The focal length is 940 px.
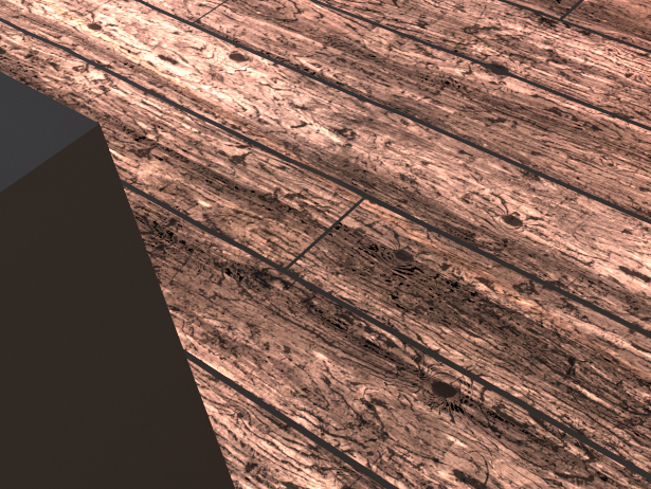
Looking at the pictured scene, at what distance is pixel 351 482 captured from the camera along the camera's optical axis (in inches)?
48.1

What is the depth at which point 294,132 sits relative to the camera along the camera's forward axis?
5.49 ft

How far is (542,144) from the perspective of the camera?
1615 millimetres

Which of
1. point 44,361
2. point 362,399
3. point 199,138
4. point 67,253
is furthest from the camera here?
point 199,138

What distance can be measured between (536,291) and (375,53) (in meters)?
0.65

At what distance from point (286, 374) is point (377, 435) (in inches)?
6.3

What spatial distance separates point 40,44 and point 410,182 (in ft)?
2.78

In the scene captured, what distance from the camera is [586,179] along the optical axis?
5.09 ft

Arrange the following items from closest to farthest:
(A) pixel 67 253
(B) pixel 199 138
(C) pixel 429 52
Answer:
(A) pixel 67 253 < (B) pixel 199 138 < (C) pixel 429 52

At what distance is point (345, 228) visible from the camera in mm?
1510

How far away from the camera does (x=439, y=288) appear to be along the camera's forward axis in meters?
1.42

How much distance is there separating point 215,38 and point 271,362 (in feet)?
2.64

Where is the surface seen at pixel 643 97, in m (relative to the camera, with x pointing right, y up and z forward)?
(0.57, 0.26, 1.68)

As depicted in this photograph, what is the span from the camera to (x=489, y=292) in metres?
1.41

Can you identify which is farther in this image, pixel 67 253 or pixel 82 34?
pixel 82 34

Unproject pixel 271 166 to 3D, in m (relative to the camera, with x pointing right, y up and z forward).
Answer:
(-0.09, 0.13, 1.62)

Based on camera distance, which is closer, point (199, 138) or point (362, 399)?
point (362, 399)

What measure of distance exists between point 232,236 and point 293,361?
268 mm

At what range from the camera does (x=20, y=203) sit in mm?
447

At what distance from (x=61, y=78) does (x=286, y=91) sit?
0.45 metres

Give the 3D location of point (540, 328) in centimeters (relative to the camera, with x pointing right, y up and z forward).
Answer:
(31, -12, 136)

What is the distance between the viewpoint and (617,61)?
176 cm

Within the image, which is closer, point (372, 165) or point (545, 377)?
point (545, 377)
